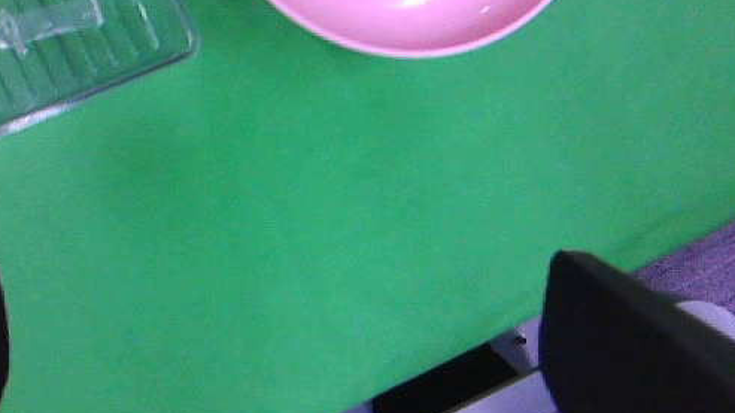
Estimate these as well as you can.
how far to the plate seen at (410, 12) from the fingertips
Answer: 0.299m, roughly.
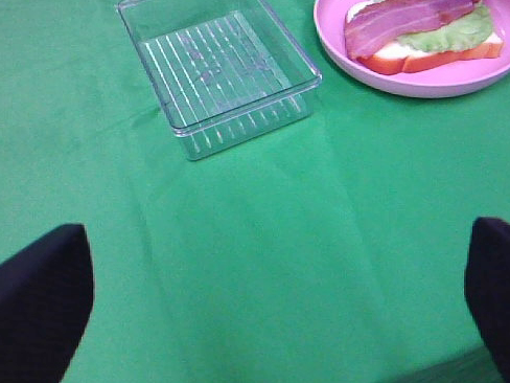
how far to the sandwich seen at (422, 24) from the fingertips
Answer: 0.421m, roughly.
